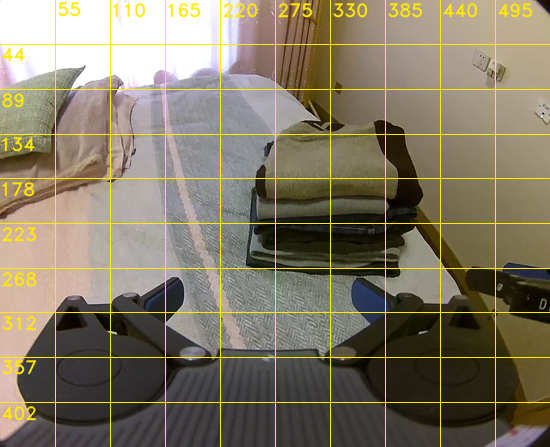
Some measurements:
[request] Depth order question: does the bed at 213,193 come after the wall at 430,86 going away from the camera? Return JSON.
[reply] {"value": false}
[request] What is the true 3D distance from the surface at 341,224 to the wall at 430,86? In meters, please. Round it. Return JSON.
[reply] {"value_m": 1.44}
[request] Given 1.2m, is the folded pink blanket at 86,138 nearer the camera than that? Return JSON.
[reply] {"value": true}
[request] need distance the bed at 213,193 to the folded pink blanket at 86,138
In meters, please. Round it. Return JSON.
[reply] {"value_m": 0.43}
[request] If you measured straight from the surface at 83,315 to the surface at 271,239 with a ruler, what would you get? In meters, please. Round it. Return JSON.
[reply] {"value_m": 0.41}
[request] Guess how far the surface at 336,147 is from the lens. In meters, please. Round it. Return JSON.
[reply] {"value_m": 0.45}
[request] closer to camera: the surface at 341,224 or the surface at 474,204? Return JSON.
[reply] {"value": "surface at 341,224"}
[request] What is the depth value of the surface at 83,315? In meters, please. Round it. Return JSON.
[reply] {"value_m": 0.07}
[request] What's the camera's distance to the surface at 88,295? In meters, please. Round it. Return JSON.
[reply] {"value_m": 0.41}
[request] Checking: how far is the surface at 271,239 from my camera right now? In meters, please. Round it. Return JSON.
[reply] {"value_m": 0.47}
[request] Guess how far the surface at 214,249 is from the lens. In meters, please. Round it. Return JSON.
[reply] {"value_m": 0.51}
